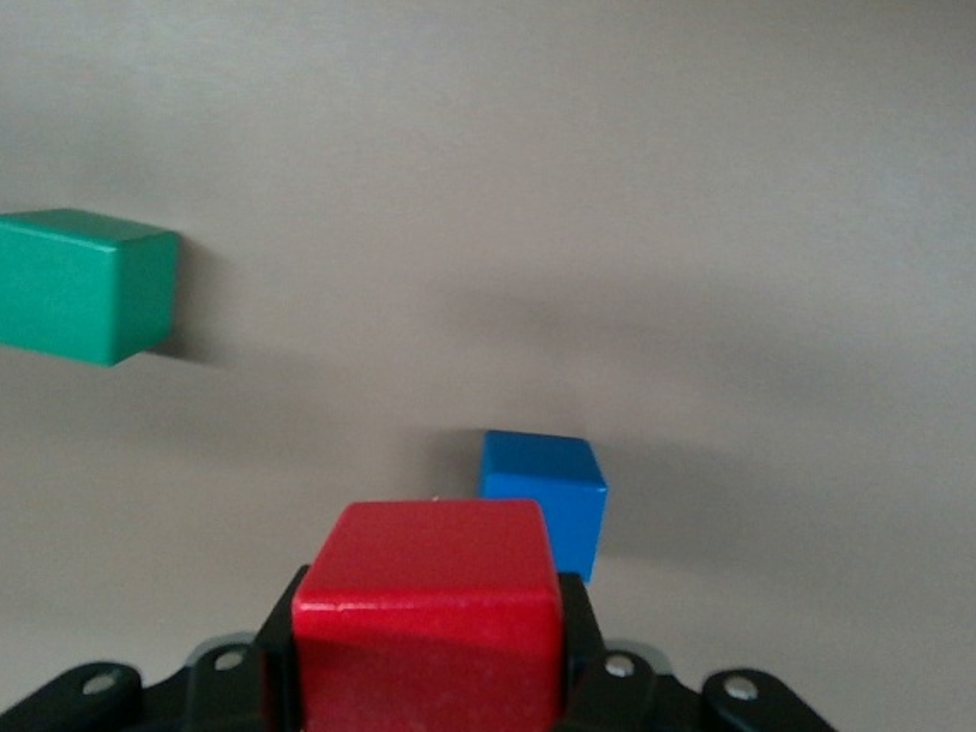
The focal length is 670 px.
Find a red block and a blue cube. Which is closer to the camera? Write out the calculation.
Red block: pixel (429, 600), depth ≈ 12.3 cm
Blue cube: pixel (551, 472), depth ≈ 27.4 cm
Depths: 12.3 < 27.4
Closer to the camera: red block
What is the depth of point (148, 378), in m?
0.306
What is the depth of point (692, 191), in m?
0.284
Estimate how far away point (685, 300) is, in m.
0.296
